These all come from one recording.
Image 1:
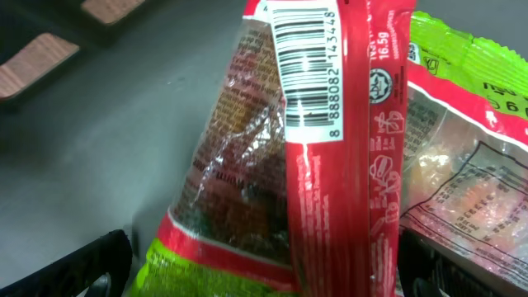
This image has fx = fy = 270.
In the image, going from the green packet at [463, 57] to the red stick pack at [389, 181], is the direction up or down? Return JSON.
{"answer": "down"}
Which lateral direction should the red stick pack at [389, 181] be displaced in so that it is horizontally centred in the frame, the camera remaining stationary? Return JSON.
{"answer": "left"}
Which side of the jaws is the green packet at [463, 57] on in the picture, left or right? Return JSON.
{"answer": "right"}
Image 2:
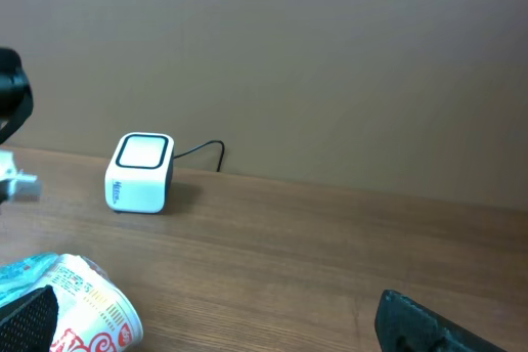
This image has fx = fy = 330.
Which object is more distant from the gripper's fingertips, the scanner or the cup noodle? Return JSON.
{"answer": "scanner"}
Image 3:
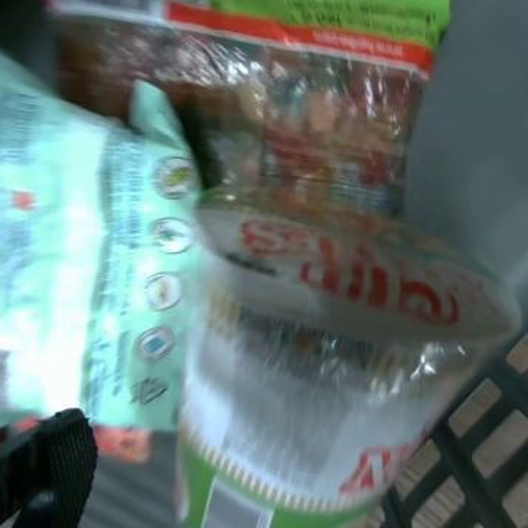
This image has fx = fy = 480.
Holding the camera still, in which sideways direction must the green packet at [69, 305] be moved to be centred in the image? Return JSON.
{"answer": "right"}
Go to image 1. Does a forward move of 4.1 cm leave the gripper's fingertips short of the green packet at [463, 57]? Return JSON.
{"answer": false}
